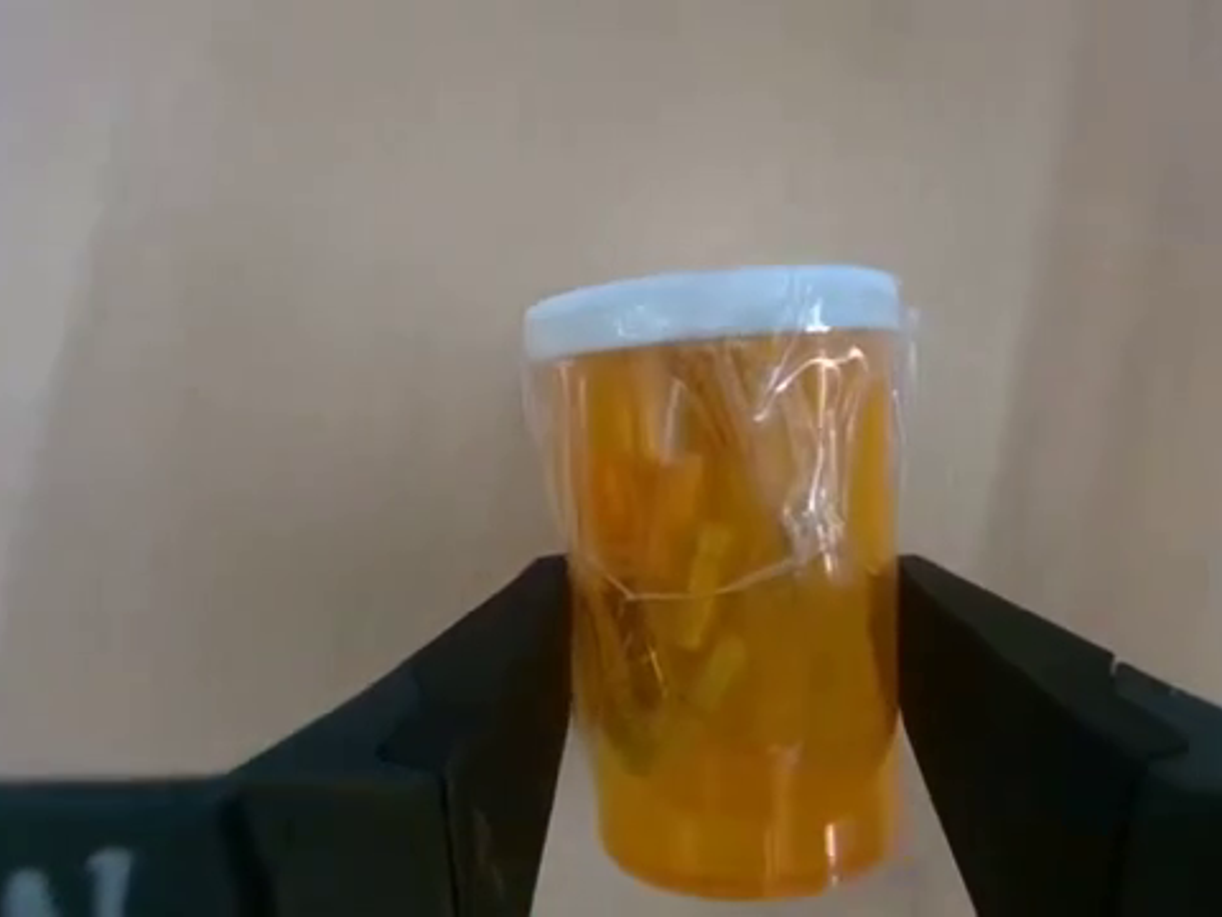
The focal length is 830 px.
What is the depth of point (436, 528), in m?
0.102
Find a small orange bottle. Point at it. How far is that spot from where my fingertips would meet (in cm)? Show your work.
Where the fingertips would meet: pixel (737, 597), depth ~ 10.9 cm
Small orange bottle: pixel (716, 584), depth ~ 8.7 cm
Ahead = object depth - fingertip depth = 8.7 - 10.9 = -2.2 cm
Right of the fingertips ~ -0.4 cm
Down from the fingertips ~ -0.5 cm
Distance = sqrt(ahead**2 + right**2 + down**2) = sqrt((-2.2)**2 + (-0.4)**2 + (-0.5)**2) = 2.3 cm
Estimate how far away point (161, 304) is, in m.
0.098
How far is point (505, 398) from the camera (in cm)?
10.3
